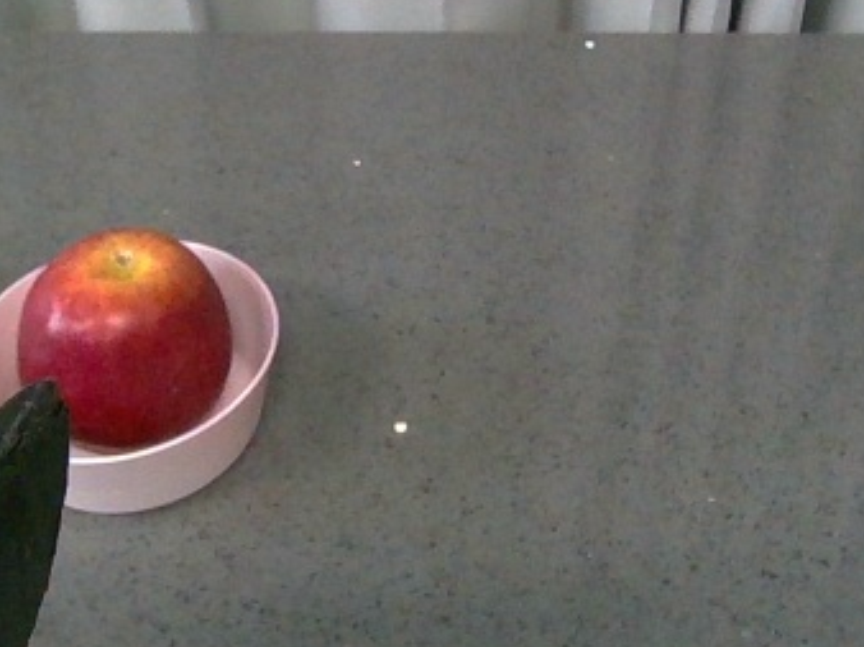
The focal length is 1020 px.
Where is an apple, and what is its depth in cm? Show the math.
Location: (123, 320)
Endpoints: (19, 337), (231, 337)
Size in the image = 231 - 19 = 212 px
Actual size ~ 7.5 cm
Distance = focal length * actual size / size in the image = 1020 * 7.5 / 212 = 36.1 cm
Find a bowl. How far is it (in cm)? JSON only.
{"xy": [111, 482], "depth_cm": 35.2}
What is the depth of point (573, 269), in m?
0.491
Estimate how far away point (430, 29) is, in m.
0.713
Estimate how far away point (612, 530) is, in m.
0.368
